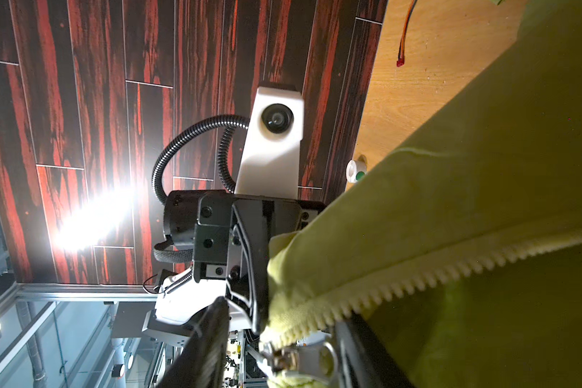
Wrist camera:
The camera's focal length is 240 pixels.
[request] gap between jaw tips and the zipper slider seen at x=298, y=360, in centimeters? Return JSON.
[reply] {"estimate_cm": 2.0}
